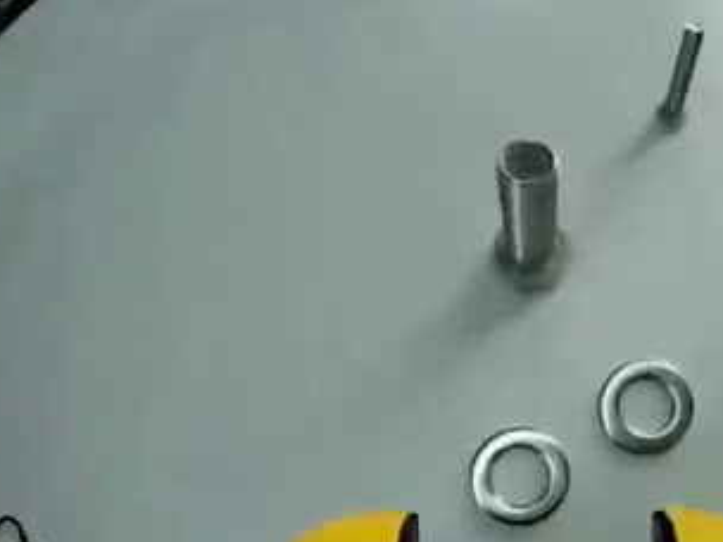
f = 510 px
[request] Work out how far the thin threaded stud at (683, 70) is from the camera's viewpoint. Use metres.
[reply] ~0.173 metres
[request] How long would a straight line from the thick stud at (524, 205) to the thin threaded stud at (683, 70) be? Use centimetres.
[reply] ~11.2 centimetres
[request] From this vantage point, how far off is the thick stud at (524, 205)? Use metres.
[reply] ~0.147 metres
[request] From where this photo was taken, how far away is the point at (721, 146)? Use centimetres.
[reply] ~19.1 centimetres
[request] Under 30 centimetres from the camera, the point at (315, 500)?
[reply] yes
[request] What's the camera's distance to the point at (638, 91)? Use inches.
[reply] ~8.6 inches
